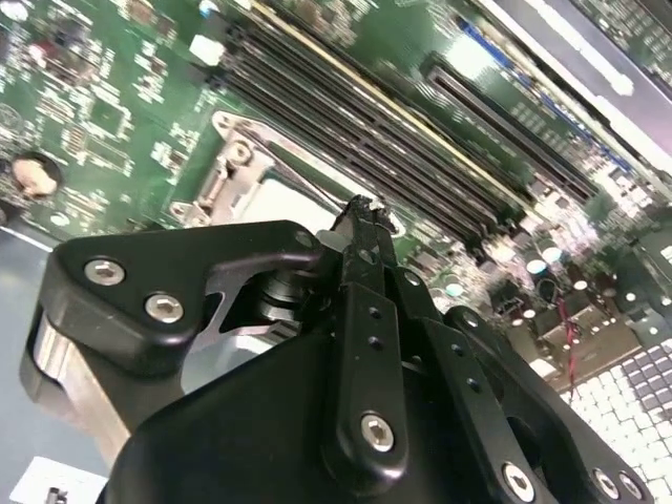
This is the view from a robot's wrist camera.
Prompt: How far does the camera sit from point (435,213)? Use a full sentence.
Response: In this image, the depth of point (435,213) is roughly 0.194 metres.

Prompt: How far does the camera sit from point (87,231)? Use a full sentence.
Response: In this image, the depth of point (87,231) is roughly 0.226 metres.

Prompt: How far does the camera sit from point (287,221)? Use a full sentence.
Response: In this image, the depth of point (287,221) is roughly 0.113 metres.

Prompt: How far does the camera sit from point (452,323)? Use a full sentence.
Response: In this image, the depth of point (452,323) is roughly 0.114 metres.

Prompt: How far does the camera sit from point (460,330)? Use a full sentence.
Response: In this image, the depth of point (460,330) is roughly 0.111 metres.

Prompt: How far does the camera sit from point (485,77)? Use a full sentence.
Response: In this image, the depth of point (485,77) is roughly 0.159 metres.

